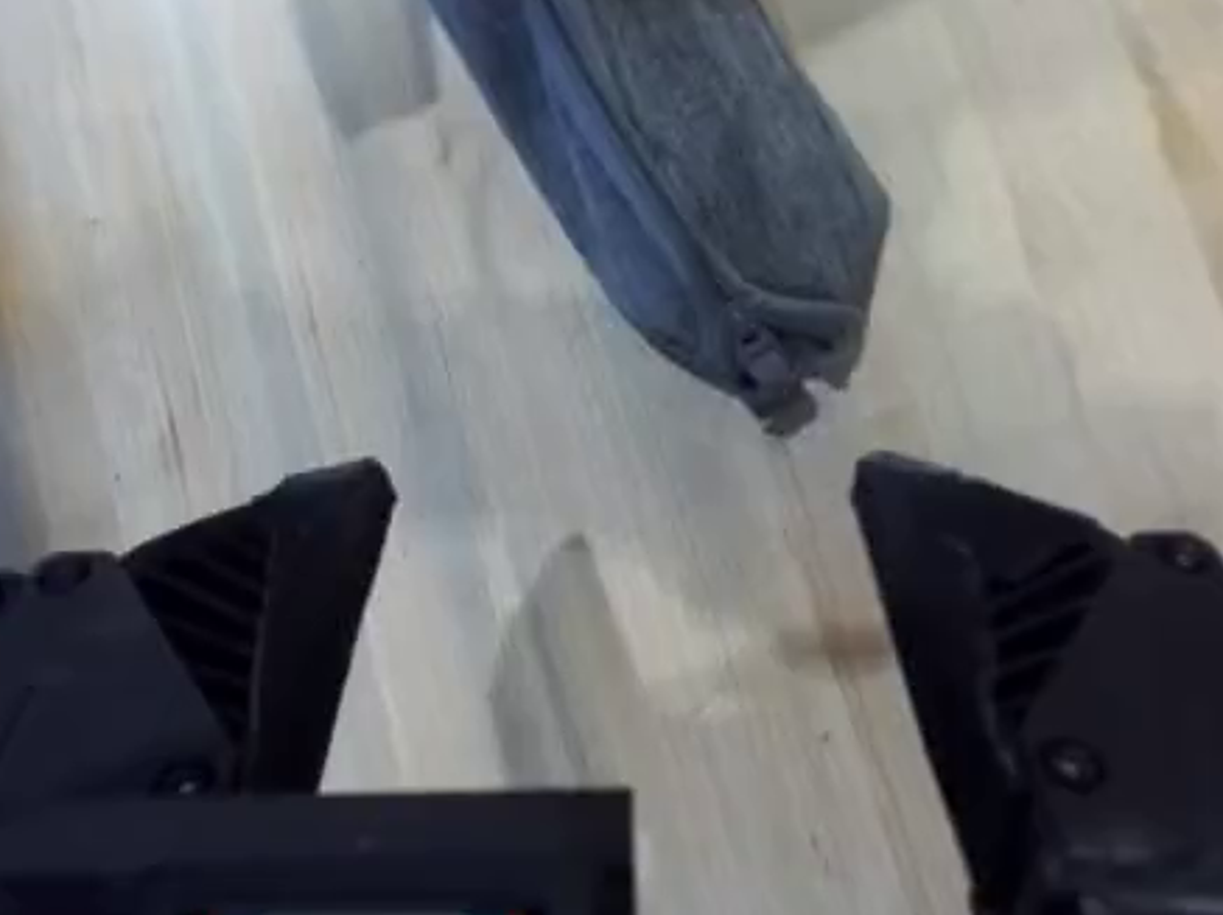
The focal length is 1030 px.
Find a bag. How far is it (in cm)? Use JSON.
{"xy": [701, 174], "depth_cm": 25.6}
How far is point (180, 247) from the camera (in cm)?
36.9
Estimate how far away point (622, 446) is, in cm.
32.9
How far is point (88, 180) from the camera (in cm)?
37.9
